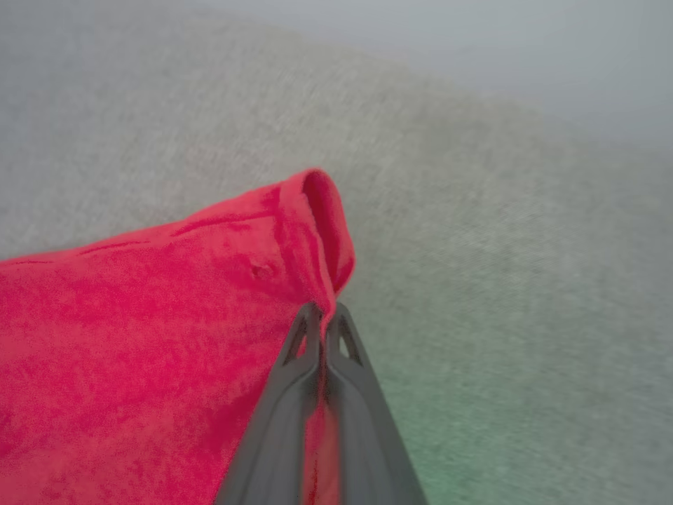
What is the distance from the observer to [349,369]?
7.8 centimetres

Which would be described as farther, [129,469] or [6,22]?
[6,22]

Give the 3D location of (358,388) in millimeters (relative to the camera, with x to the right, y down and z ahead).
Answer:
(5, 29, 73)

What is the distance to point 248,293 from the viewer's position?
13.3cm

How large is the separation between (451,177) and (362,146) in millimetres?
46

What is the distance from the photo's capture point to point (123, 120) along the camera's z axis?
0.165 meters

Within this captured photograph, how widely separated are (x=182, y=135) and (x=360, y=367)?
0.144 meters

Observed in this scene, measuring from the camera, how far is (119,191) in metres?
0.155

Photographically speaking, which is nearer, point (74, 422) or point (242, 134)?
point (74, 422)

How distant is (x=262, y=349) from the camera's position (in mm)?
128

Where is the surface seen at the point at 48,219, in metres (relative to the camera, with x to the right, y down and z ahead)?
(-0.132, -0.015, 0.149)

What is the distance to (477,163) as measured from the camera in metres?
0.174

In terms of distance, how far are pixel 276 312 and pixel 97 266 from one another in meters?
0.073

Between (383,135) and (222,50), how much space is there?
0.323ft

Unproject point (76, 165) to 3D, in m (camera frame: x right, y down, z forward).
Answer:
(-0.125, -0.042, 0.157)

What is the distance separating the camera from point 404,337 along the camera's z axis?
5.78 inches

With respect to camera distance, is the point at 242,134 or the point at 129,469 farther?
the point at 242,134

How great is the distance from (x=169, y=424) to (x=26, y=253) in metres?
0.103

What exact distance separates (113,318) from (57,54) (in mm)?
156

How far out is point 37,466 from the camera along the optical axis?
0.354 feet

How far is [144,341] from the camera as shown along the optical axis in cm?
12.5
